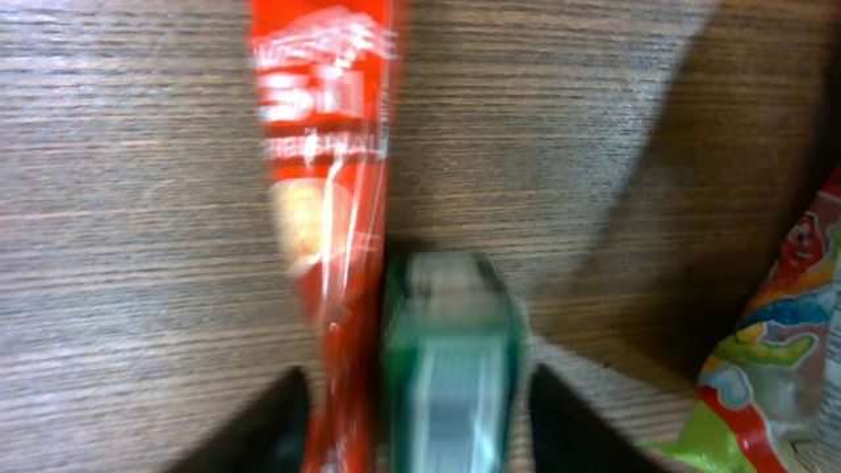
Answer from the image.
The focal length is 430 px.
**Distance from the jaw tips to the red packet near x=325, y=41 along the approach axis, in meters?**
0.008m ahead.

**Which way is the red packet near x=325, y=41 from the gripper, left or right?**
It's left for the red packet near x=325, y=41.

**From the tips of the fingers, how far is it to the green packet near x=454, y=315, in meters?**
roughly 0.021m

